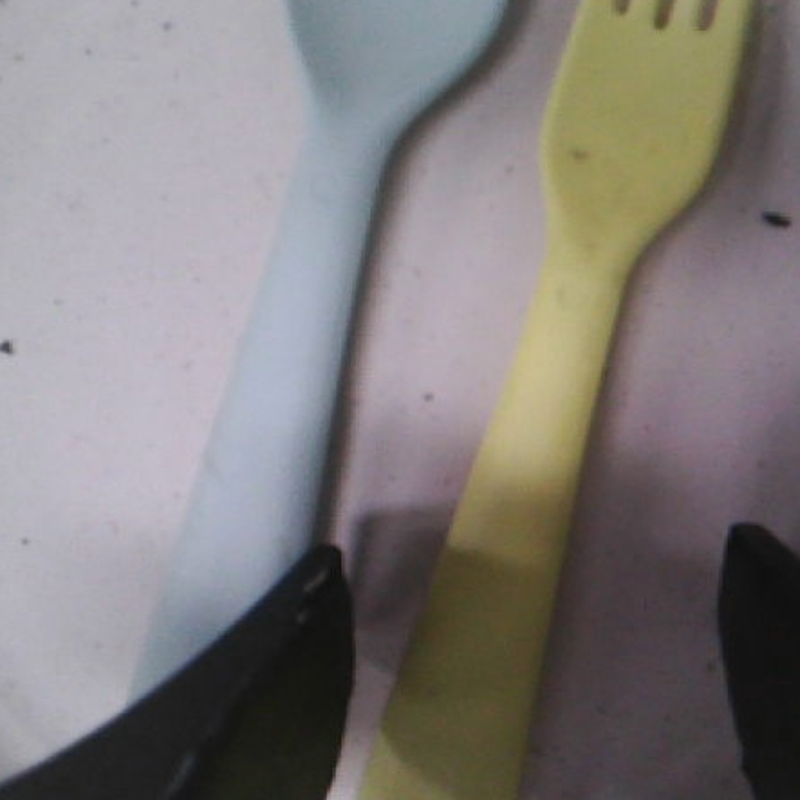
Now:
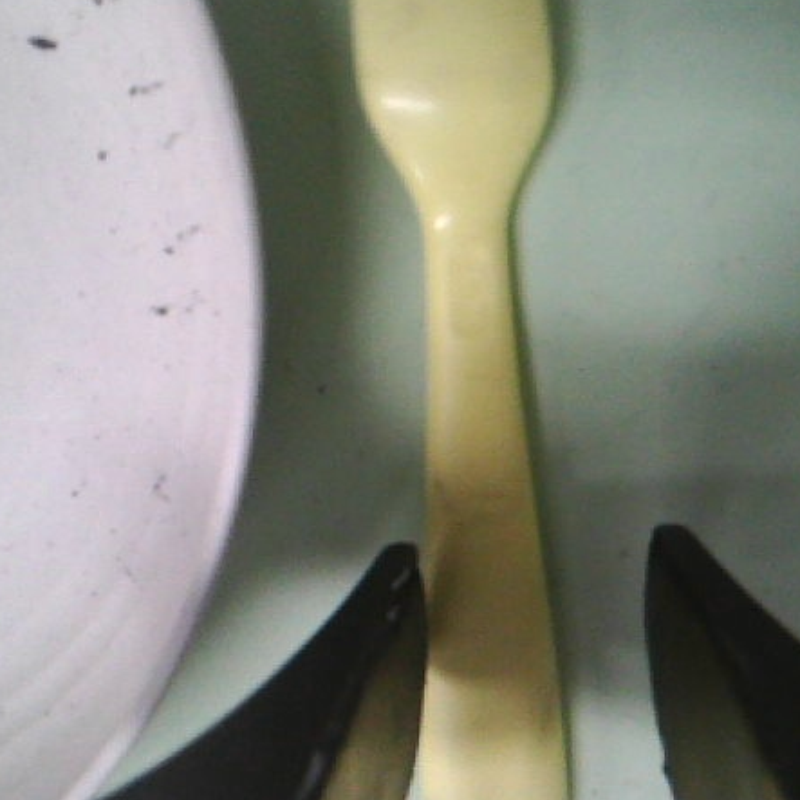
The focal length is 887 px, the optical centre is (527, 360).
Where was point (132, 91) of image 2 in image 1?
out of view
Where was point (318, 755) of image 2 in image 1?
on the gripper
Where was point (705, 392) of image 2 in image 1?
out of view
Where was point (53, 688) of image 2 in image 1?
out of view
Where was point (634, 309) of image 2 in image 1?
out of view
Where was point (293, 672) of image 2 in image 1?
on the gripper
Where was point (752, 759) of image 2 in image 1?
on the gripper
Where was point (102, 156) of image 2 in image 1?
out of view
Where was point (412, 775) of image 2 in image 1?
on the gripper
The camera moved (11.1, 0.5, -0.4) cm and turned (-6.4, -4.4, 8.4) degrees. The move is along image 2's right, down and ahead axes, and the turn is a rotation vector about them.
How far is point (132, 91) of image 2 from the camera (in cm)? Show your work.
Same point in image 1: out of view, so can't triangulate
Depth by eye ~ 12.6 cm
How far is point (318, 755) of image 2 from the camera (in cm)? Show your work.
Same point in image 1: it moves with the camera, so can't triangulate
Depth by eye ~ 6.8 cm
